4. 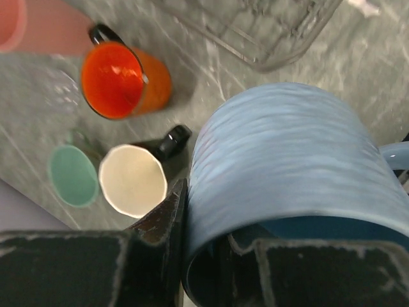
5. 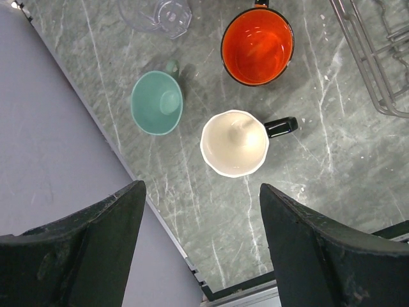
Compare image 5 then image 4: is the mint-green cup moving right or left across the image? left
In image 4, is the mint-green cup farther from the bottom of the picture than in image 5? no
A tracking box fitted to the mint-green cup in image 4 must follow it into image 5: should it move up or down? up
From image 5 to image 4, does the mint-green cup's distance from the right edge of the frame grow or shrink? grow
